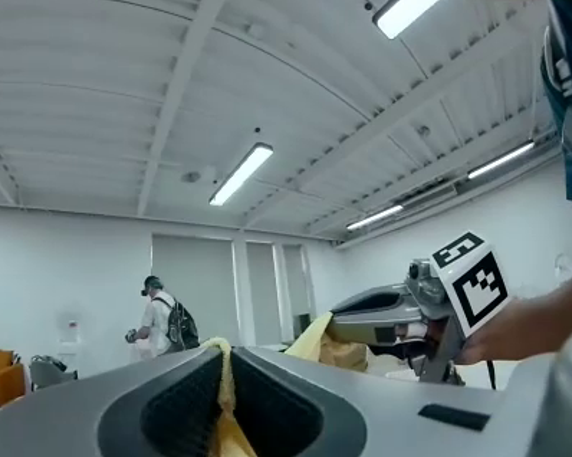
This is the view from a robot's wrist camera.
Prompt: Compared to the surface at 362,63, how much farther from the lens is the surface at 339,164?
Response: 1.05 m

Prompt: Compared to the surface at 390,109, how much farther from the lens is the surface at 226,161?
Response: 0.36 m

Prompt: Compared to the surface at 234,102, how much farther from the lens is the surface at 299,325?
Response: 2.95 m

